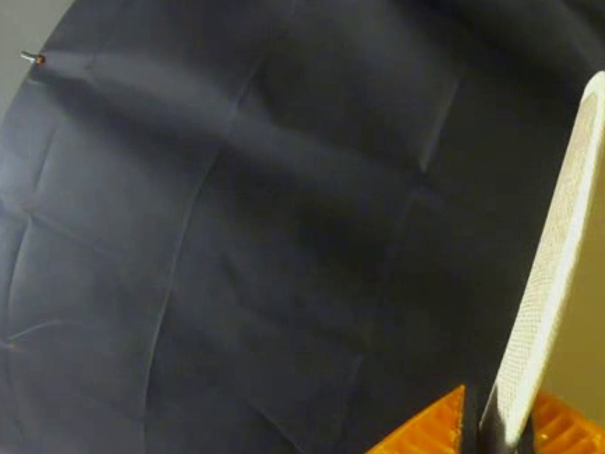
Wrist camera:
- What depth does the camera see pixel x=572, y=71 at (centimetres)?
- 77.2 cm
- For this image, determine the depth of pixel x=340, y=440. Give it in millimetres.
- 782 mm
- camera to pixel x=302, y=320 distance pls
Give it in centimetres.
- 80.3 cm
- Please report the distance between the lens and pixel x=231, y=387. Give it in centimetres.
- 81.3 cm
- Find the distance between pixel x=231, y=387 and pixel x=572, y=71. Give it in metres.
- 0.990 m
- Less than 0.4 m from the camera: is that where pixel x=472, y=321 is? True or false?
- false
